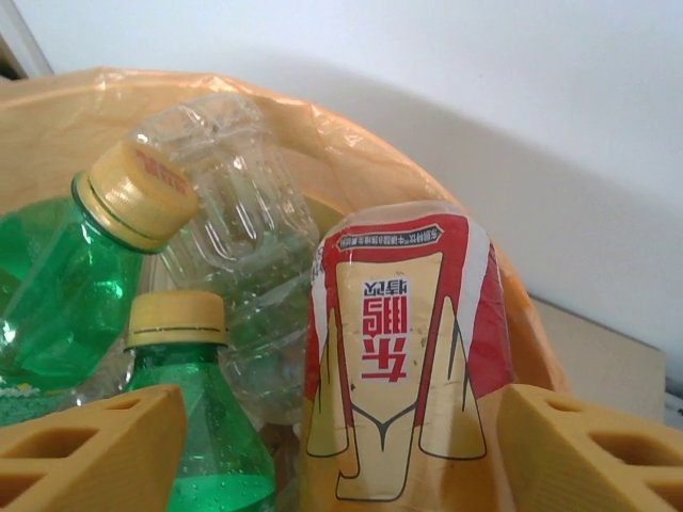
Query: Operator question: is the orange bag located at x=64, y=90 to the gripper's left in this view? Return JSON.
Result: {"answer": true}
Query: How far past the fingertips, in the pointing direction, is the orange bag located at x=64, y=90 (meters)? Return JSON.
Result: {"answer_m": 0.103}
